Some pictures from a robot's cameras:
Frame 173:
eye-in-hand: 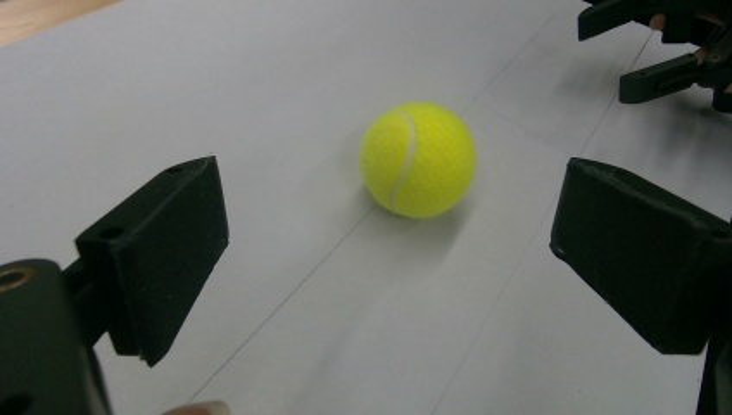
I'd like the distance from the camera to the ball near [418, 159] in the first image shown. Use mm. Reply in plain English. The depth of the ball near [418, 159] in the first image shown is 190 mm.
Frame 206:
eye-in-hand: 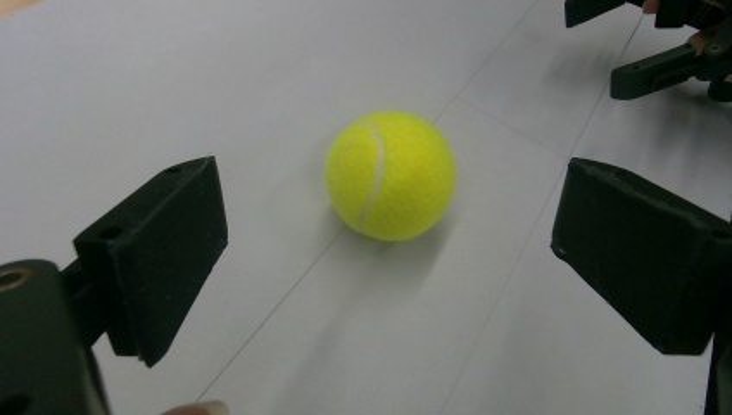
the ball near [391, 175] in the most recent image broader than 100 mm no
